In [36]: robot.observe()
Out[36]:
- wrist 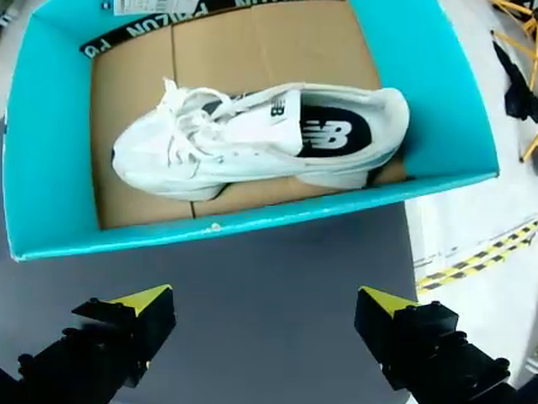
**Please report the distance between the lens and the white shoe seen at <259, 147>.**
The depth at the white shoe seen at <259, 147> is 16.2 cm.

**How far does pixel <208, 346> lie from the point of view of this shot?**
Along the camera's viewing axis, pixel <208, 346> is 28.9 cm out.

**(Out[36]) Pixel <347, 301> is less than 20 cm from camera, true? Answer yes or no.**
no

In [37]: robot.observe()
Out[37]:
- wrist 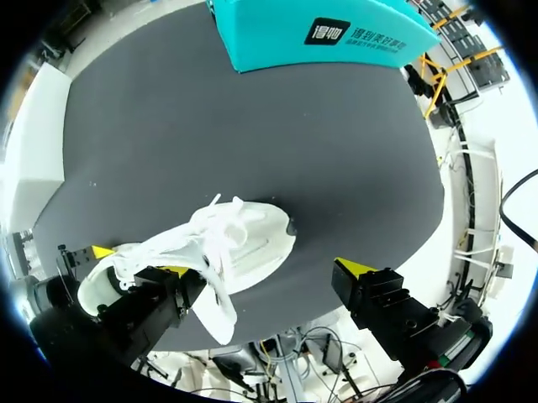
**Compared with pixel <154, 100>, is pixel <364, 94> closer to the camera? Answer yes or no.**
no

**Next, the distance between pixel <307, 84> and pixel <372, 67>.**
Pixel <307, 84> and pixel <372, 67> are 18.0 cm apart.

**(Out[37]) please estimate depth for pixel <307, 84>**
The range from the camera to pixel <307, 84> is 22.9 cm.

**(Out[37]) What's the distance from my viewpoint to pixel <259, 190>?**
The depth of pixel <259, 190> is 22.6 cm.

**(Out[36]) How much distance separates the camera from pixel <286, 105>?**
Pixel <286, 105> lies at roughly 17.1 cm from the camera.

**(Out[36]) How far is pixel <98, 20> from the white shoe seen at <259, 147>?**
The direct distance between pixel <98, 20> and the white shoe seen at <259, 147> works out to 29.3 cm.

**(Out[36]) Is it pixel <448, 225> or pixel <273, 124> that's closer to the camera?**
For pixel <448, 225> versus pixel <273, 124>, closer to the camera is pixel <273, 124>.

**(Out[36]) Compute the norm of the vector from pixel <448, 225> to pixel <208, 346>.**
The vector from pixel <448, 225> to pixel <208, 346> has a length of 122.4 cm.

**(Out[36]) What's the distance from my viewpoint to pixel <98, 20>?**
Pixel <98, 20> has a depth from the camera of 21.1 cm.

